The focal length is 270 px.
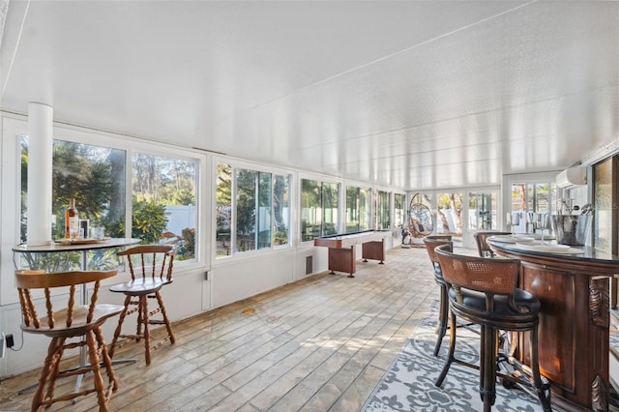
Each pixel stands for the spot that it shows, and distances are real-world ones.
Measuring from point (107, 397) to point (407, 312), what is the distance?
3247 millimetres

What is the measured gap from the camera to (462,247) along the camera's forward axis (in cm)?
955

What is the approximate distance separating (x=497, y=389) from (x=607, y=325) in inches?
34.3

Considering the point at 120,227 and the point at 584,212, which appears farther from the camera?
the point at 120,227

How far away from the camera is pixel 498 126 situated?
2553mm

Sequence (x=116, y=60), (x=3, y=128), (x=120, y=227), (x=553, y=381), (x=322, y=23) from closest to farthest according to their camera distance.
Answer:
1. (x=322, y=23)
2. (x=116, y=60)
3. (x=553, y=381)
4. (x=3, y=128)
5. (x=120, y=227)

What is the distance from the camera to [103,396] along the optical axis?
1672 mm

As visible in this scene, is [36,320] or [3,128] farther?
[3,128]

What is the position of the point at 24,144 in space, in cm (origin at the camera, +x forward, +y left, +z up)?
(238, 253, 55)

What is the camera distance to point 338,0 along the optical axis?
1.03 meters

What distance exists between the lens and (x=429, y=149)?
353cm

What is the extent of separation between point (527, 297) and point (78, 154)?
13.3 feet

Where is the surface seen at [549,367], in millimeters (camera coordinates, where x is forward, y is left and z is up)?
(1826, -1637, -1097)

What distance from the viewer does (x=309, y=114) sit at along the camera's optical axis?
2311 mm

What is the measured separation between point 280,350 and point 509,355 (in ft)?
6.44

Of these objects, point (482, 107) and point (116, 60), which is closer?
point (116, 60)

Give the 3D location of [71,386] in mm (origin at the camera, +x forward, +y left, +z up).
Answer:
(2115, 1881, -1423)

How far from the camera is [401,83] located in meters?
1.72

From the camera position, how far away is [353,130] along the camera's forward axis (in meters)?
2.75

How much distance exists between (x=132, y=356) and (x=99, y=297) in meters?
0.69

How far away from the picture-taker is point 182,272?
345 centimetres

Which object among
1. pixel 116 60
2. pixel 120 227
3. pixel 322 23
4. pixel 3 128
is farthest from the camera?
pixel 120 227

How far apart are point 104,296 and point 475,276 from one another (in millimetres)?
3326
